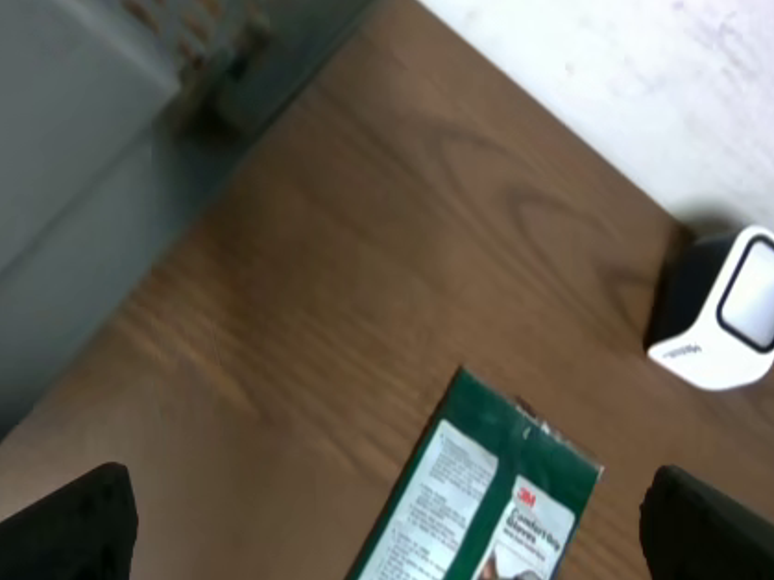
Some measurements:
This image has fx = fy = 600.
[INFO] Up/down (gripper camera) from the tool axis to the green packet: Down.
[INFO] the green packet ahead of fingertips along the tool axis: 22.2 cm.
[INFO] the green packet side-to-side offset from the fingertips: Right: 5.7 cm.
